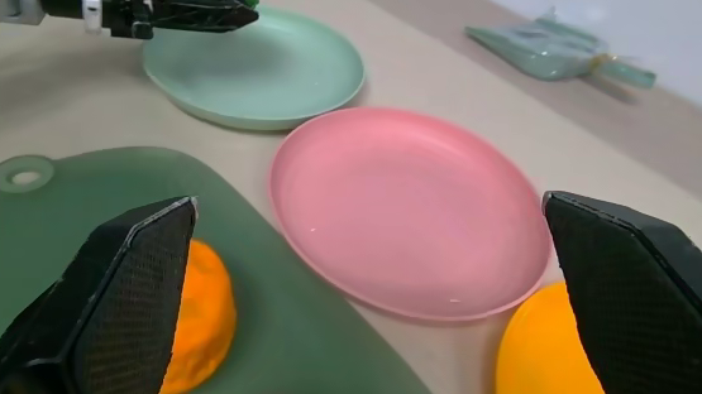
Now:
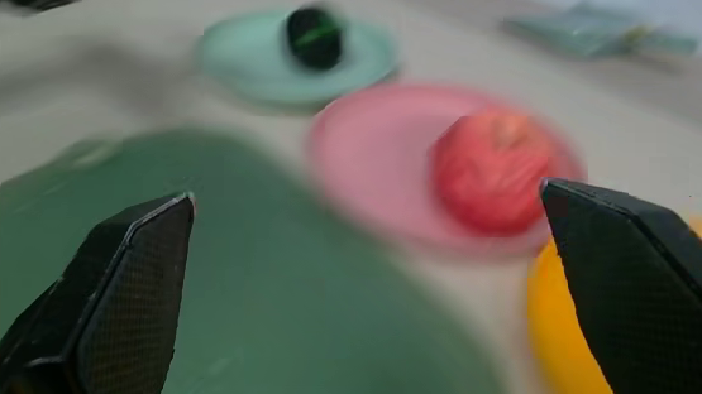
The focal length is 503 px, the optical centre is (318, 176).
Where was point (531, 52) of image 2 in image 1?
[497, 71]
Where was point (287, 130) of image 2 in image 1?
[249, 157]
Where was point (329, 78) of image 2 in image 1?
[293, 96]
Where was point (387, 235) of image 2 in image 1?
[354, 289]
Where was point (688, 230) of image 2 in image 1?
on the gripper
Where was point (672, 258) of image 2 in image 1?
on the gripper
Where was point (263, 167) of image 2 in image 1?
[224, 202]
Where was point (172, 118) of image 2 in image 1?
[123, 136]
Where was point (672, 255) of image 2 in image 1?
on the gripper
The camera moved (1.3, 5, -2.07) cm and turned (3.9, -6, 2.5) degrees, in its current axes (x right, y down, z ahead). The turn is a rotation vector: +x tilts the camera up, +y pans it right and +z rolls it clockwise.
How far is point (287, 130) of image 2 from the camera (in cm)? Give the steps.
Match in image 1: (249, 157)
Lens distortion: small
Corrected for the turn = (249, 157) rotated by (-3.9, 6, -2.5) degrees = (302, 193)
Parallax in y = 193 − 130 = 63 px
Pixels from centre = 193 − 176 = 17 px
Depth = (focal length × move down − pixels from centre × move ahead) ÷ parallax = (503 × 5 − 17 × (-2.07)) ÷ 63 = (2515 − (-35.19)) ÷ 63 = 2550.19 ÷ 63 = 40.5 cm
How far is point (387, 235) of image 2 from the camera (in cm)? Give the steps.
Match in image 1: (354, 289)
Lens distortion: small
Corrected for the turn = (354, 289) rotated by (-3.9, 6, -2.5) degrees = (415, 325)
Parallax in y = 325 − 235 = 90 px
Pixels from centre = 325 − 176 = 149 px
Depth = (focal length × move down − pixels from centre × move ahead) ÷ parallax = (503 × 5 − 149 × (-2.07)) ÷ 90 = (2515 − (-308.43)) ÷ 90 = 2823.43 ÷ 90 = 31.4 cm
